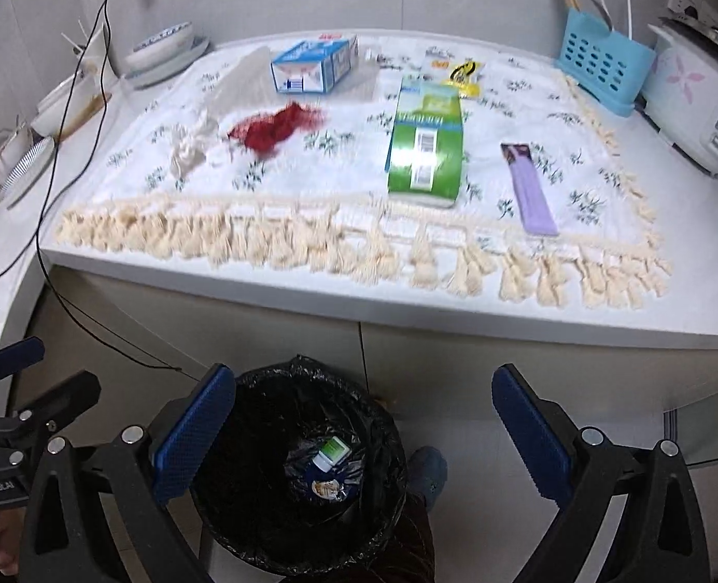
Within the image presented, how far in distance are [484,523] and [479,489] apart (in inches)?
4.82

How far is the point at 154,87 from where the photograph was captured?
16.30 inches

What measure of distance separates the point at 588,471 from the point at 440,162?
18.7cm

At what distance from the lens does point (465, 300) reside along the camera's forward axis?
187 millimetres

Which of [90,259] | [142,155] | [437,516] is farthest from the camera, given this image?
[437,516]

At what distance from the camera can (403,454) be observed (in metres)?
0.33

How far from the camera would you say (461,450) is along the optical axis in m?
0.86

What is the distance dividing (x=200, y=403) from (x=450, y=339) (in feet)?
0.76

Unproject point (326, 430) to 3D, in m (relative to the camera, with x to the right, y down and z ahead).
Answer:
(-0.059, 0.253, 0.543)

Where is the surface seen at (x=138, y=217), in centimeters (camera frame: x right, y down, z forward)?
(-19.7, -6.4, 23.0)

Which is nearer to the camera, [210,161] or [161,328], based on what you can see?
[210,161]

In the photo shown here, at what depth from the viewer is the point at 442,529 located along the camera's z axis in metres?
0.74

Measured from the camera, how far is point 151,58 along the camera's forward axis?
1.198 ft

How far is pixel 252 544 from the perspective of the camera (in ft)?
0.94

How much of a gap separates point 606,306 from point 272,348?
383 mm

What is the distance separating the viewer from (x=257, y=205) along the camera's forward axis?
0.22m

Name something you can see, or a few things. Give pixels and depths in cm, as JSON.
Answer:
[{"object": "bin", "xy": [235, 528], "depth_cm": 30.7}, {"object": "cloth", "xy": [556, 171], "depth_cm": 23.3}]

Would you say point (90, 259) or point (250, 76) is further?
point (250, 76)
